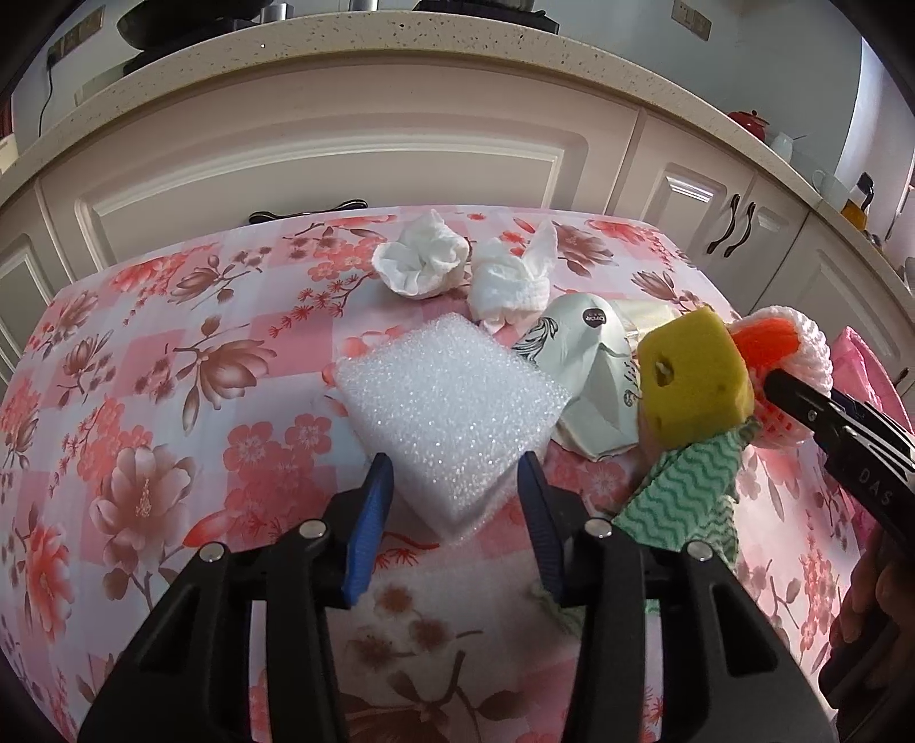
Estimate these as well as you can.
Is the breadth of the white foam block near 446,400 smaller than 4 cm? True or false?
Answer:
false
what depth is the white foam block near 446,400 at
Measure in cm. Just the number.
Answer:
12.5
